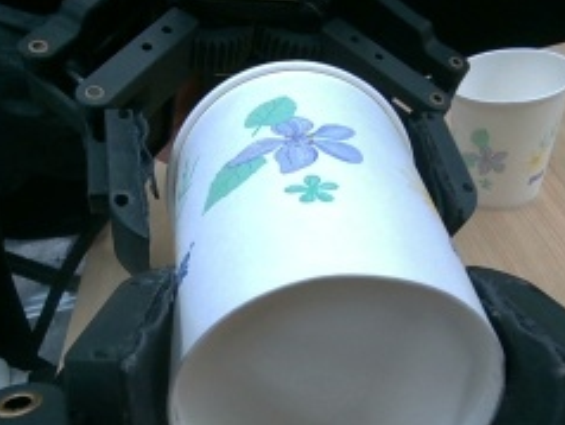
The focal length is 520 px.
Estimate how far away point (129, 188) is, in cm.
12.9
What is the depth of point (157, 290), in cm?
8.4
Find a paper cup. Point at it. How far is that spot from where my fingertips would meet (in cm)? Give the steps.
Where the fingertips would meet: at (320, 307), depth ≈ 11.2 cm
Paper cup: at (338, 359), depth ≈ 7.6 cm
Ahead = object depth − fingertip depth = 7.6 − 11.2 = -3.6 cm
Right of the fingertips ≈ 0.0 cm
Down from the fingertips ≈ 0.6 cm
Straight-line distance = √(ahead² + right² + down²) = √((-3.6)² + 0.0² + 0.6²) = 3.6 cm
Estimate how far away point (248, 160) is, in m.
0.090
